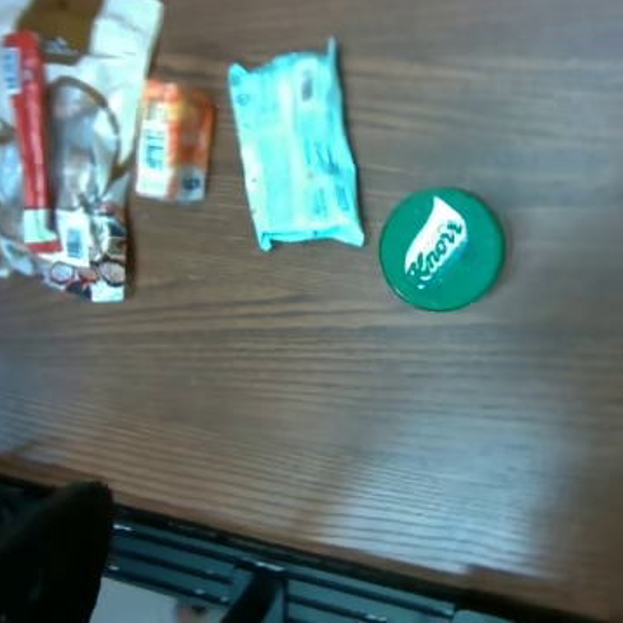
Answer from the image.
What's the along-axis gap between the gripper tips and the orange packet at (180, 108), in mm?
Estimated 307 millimeters.
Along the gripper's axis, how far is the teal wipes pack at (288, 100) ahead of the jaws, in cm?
31.6 centimeters more.
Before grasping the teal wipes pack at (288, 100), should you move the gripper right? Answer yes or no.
no
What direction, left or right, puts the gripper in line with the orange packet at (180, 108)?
left
